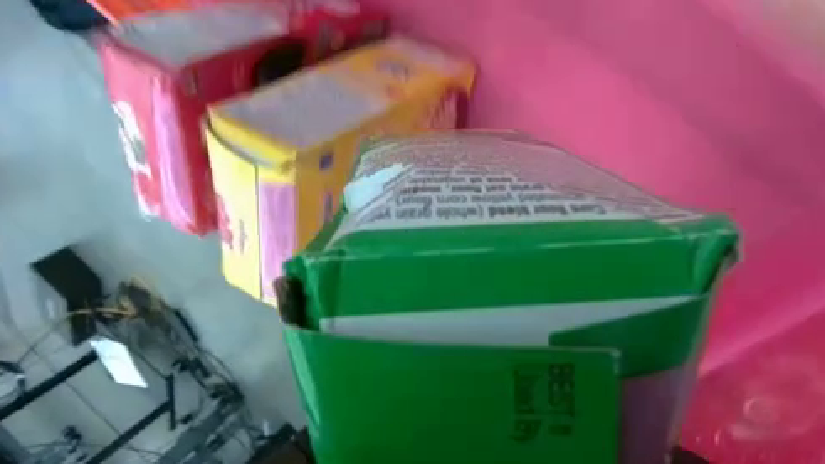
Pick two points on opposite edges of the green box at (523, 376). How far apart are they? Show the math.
Real size ≈ 4.2 cm
Opposite edges: (280, 312), (678, 418)
Size in pixels = √((678 − 280)² + (418 − 312)²) = 412 px
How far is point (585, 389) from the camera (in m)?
0.051
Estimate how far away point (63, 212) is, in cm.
266.1
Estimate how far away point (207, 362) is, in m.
2.714
